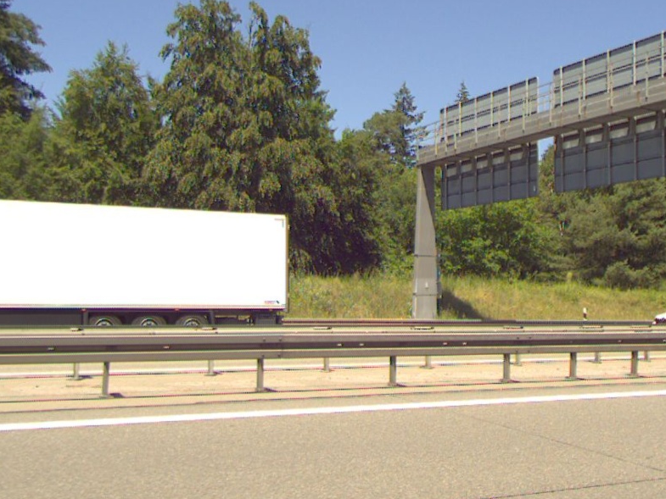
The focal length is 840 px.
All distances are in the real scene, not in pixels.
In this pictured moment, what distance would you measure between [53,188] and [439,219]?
26.1 metres

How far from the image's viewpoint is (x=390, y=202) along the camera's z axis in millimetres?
69734

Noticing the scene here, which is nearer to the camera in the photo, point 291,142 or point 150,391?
point 150,391

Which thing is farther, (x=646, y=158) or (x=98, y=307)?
(x=646, y=158)

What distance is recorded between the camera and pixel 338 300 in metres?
37.4

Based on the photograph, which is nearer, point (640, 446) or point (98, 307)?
point (640, 446)

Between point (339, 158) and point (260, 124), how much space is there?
18.7 ft

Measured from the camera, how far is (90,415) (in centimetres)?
843

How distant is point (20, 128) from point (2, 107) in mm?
10707

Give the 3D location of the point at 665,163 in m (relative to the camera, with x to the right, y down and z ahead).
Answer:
(10.69, -2.67, 26.71)

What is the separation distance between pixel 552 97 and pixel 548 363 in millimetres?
18828

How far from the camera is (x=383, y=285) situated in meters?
40.0

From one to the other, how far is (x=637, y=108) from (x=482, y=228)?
30.4m

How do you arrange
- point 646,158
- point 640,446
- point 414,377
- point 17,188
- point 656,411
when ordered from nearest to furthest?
point 640,446 < point 656,411 < point 414,377 < point 646,158 < point 17,188

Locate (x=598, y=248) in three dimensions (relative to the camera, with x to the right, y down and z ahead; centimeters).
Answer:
(1893, -8, 5911)

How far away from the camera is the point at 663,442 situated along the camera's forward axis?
7665 mm

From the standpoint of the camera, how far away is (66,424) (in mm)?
8069

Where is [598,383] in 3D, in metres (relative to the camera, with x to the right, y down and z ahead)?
(3.83, 1.86, 11.95)

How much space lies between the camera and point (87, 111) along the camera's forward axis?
178 feet

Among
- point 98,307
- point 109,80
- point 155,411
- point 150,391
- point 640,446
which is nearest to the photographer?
point 640,446

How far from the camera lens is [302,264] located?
2702 centimetres

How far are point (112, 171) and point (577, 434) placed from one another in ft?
148

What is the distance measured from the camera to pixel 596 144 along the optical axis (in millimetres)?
29420
